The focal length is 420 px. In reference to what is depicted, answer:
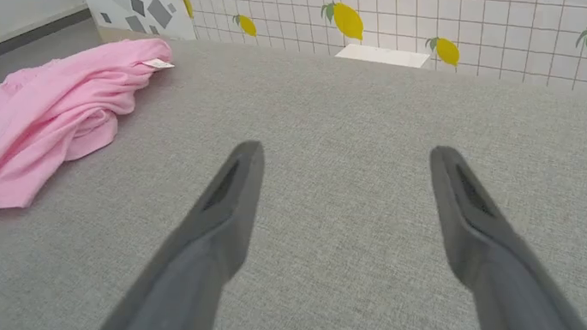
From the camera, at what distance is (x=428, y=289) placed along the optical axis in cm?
23.5

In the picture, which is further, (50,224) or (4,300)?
(50,224)

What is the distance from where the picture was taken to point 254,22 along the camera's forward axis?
119.3cm

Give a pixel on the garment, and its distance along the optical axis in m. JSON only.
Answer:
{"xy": [40, 128], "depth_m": 0.378}

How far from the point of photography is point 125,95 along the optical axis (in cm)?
43.4

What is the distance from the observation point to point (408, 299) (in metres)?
0.23

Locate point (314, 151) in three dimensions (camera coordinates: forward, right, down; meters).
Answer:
(0.343, 0.018, -0.011)

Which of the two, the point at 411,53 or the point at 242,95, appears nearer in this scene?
the point at 242,95

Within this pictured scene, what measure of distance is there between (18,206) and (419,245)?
0.990ft

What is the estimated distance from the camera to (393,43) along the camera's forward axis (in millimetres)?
978

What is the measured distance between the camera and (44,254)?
0.31 m

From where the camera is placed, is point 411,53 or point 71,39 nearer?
point 411,53

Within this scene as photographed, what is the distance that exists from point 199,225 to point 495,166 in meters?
0.27

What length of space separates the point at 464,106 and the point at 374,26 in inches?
26.60

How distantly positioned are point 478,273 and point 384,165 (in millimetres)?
240

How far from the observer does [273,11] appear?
1.13 meters

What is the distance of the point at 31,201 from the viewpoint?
0.35 m

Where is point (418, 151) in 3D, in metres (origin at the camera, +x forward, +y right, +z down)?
(0.322, 0.097, -0.010)
